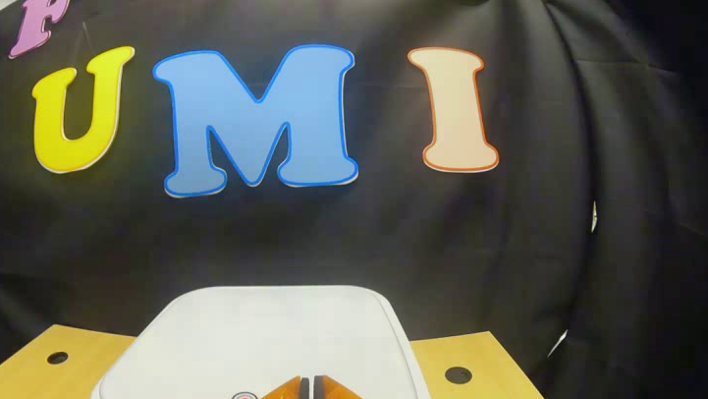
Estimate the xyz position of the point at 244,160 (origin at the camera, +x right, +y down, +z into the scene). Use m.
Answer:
(-0.173, -0.075, 0.483)

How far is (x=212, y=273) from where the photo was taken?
495mm

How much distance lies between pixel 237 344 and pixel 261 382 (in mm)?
46

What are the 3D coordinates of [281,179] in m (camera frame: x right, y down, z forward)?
(-0.116, -0.039, 0.501)

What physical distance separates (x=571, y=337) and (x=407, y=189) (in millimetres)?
588

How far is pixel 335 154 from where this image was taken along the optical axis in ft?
1.689

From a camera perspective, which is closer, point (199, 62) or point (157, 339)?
point (157, 339)

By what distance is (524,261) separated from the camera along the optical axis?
0.597 meters

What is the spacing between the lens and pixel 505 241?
0.594 m

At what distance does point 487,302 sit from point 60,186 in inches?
36.38

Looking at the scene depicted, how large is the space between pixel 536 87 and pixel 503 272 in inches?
18.35

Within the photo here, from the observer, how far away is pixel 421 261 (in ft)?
1.864

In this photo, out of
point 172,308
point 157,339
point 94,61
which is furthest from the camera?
point 94,61

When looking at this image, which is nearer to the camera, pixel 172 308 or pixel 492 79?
pixel 172 308

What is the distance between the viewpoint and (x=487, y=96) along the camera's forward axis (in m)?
0.568

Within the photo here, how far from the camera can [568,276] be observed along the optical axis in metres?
0.600

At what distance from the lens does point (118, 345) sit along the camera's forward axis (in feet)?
1.495

